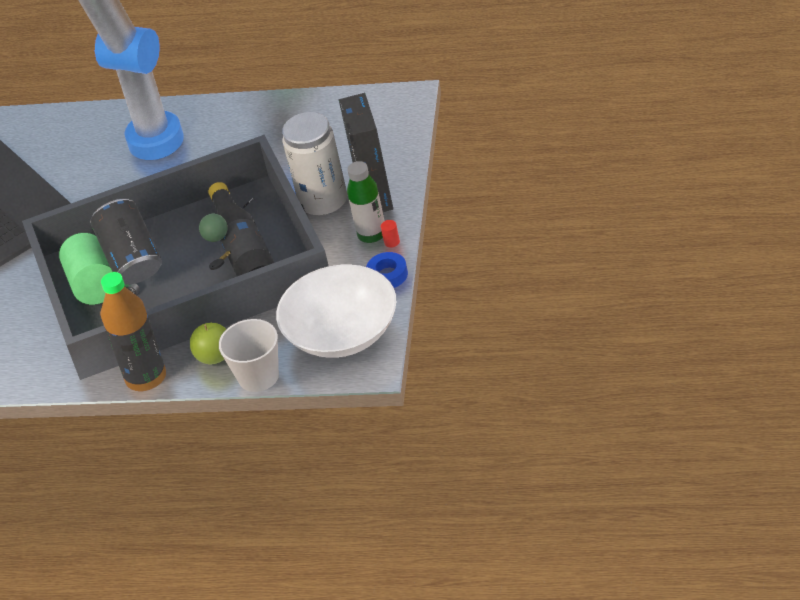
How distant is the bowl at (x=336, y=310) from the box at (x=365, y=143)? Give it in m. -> 0.26 meters
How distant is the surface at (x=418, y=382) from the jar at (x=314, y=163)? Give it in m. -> 0.76 meters
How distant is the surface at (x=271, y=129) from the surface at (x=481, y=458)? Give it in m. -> 0.71 meters
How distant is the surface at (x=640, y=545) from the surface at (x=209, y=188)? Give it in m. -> 0.94 meters
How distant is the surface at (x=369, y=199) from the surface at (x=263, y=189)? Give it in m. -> 0.25 meters
